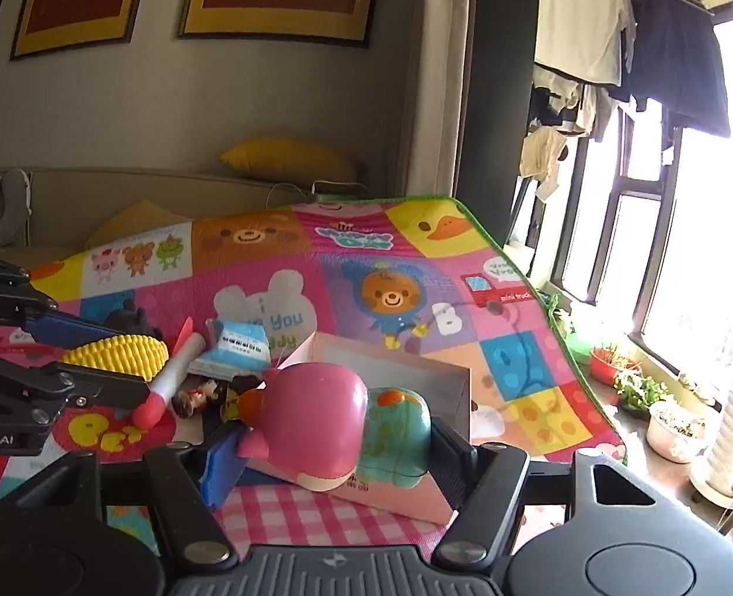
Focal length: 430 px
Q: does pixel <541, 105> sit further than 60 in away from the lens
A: Yes
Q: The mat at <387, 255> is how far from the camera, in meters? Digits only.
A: 0.714
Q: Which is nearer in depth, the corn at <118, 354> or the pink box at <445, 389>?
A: corn
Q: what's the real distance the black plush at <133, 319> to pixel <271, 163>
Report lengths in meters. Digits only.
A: 0.826
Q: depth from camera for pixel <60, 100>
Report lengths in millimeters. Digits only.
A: 1293
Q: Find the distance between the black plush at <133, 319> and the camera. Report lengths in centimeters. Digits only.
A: 47.3
